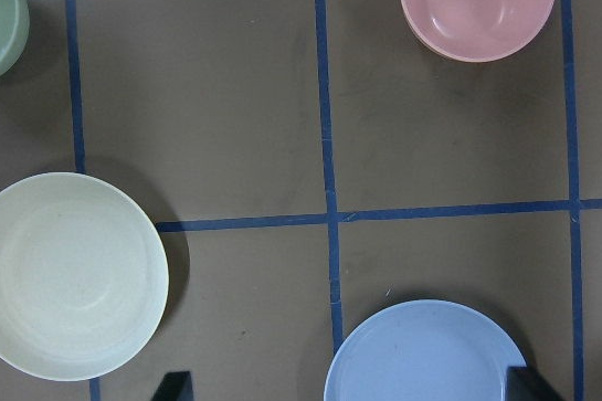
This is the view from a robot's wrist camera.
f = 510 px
<question>Would a person facing the camera need to reach to their right to get the blue plate at pixel (429,383)?
A: no B: yes</question>
<answer>A: no</answer>
<question>Is the right half of the image free of the cream plate at pixel (63,275)?
A: yes B: no</question>
<answer>A: yes</answer>
<question>To move the cream plate at pixel (63,275) to the centre of the picture, should it be slid left or right?
A: right B: left</question>
<answer>A: right</answer>
